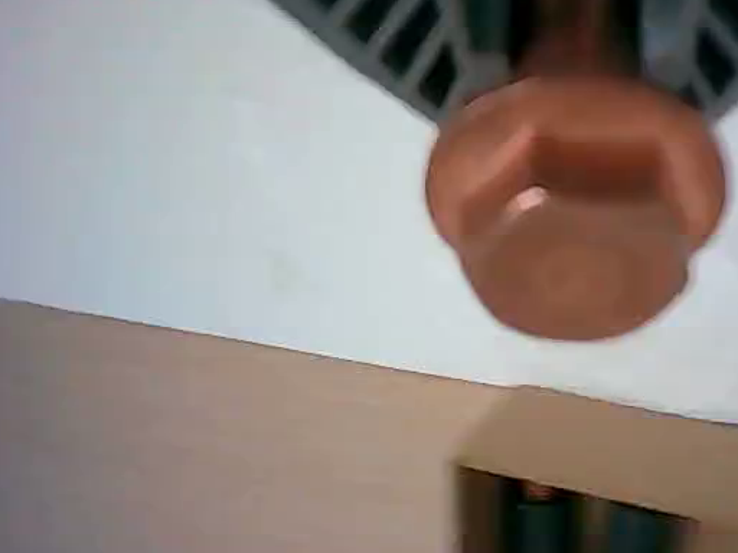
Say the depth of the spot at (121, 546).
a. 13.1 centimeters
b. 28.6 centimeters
b
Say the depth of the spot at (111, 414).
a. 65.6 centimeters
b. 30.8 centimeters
b
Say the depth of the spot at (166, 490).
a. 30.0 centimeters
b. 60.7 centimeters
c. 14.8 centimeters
a
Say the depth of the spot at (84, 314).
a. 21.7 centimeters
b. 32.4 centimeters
b
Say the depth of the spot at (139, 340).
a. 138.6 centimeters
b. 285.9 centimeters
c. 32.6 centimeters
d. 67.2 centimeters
c
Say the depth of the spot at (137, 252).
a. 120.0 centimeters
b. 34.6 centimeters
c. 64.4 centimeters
b
